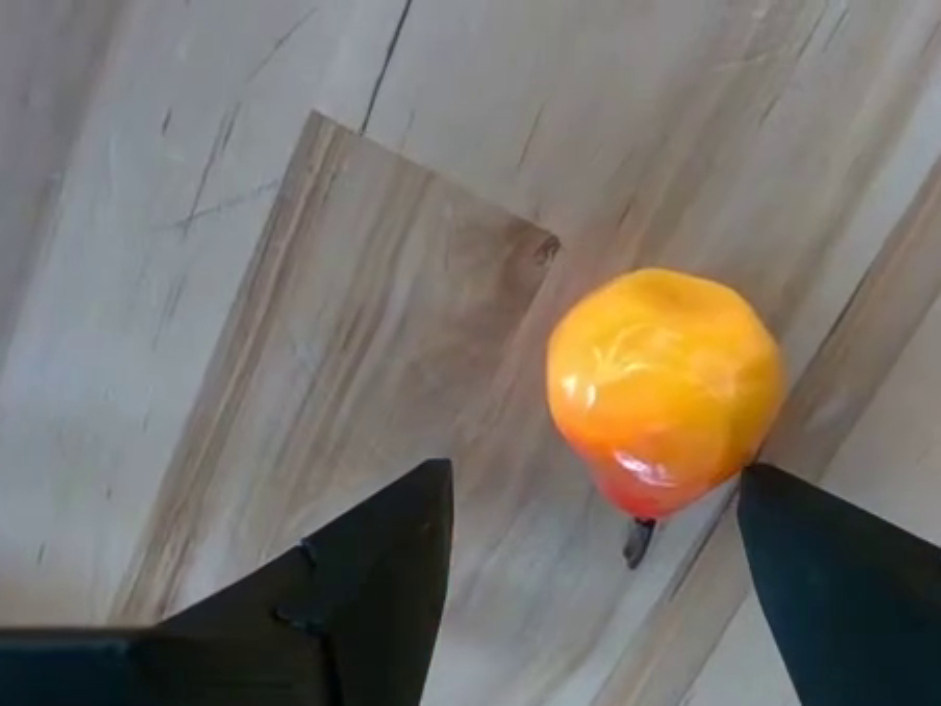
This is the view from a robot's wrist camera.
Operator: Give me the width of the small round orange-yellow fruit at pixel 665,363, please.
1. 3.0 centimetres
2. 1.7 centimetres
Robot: 1.
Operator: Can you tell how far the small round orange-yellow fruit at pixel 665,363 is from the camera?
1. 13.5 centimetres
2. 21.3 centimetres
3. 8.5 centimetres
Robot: 3.
